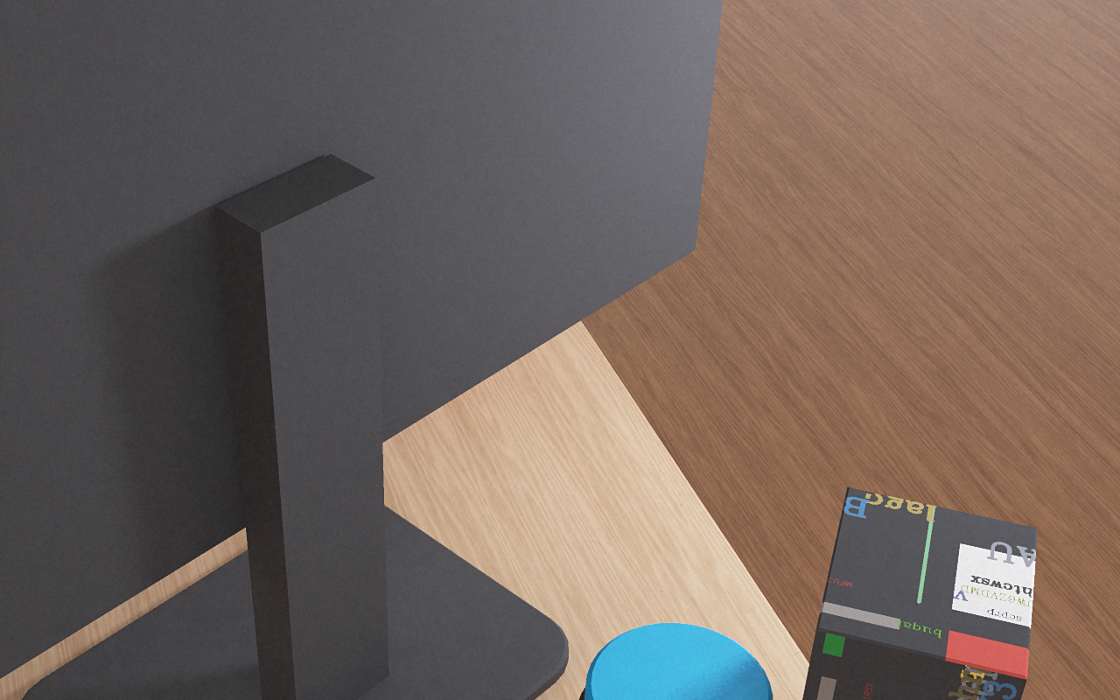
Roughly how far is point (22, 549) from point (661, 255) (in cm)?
37.5

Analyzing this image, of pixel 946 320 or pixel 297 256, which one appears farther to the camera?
pixel 946 320

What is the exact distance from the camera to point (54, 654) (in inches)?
30.68

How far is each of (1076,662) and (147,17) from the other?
172.0 cm

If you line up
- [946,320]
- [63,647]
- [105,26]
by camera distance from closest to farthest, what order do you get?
[105,26], [63,647], [946,320]

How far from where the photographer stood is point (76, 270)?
1.804ft

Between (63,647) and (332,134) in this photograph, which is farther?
(63,647)

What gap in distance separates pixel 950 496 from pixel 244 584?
158.0 centimetres

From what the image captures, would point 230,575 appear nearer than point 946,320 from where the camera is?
Yes

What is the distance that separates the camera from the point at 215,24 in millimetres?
550

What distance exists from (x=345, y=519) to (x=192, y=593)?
157mm

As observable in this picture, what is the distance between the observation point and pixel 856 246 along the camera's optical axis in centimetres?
273.5

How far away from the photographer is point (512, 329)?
2.515 feet

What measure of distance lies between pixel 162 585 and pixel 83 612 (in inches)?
7.70

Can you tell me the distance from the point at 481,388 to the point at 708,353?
5.023 feet

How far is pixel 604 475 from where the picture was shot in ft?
2.964

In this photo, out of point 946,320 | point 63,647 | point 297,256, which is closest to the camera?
point 297,256

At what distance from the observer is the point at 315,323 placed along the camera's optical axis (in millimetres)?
614

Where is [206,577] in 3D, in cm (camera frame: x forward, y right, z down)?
(81.2, -17.6, 11.3)

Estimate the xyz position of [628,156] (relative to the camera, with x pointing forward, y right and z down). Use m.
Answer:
(0.778, 0.033, -0.093)

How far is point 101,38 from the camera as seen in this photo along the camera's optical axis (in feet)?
1.695

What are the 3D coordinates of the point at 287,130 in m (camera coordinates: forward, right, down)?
(0.597, -0.100, -0.081)

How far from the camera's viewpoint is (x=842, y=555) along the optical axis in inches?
22.28
